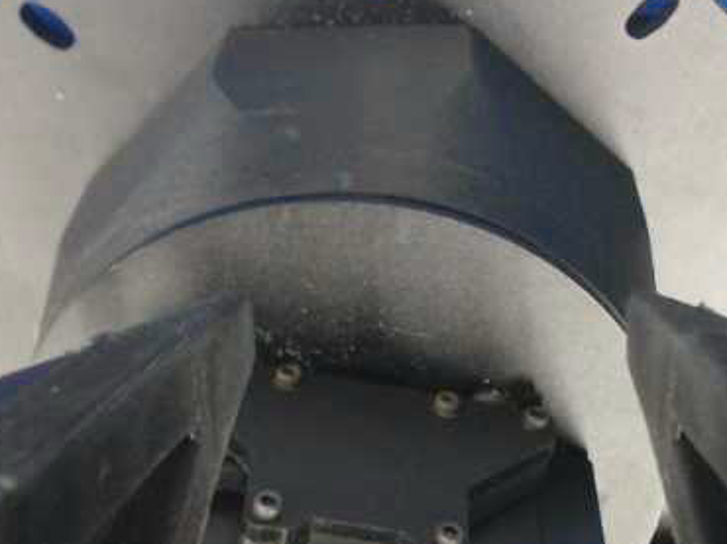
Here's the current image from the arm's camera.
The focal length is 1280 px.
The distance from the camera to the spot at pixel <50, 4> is 10.2 inches.
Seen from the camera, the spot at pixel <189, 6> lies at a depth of 10.2 inches.
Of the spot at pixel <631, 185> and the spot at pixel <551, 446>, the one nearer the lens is the spot at pixel <551, 446>.
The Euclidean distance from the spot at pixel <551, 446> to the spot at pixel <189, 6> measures 4.6 inches.
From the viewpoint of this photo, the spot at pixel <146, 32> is 10.3 inches away.
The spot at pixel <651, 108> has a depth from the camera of 10.5 inches.
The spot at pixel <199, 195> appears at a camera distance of 8.3 inches.
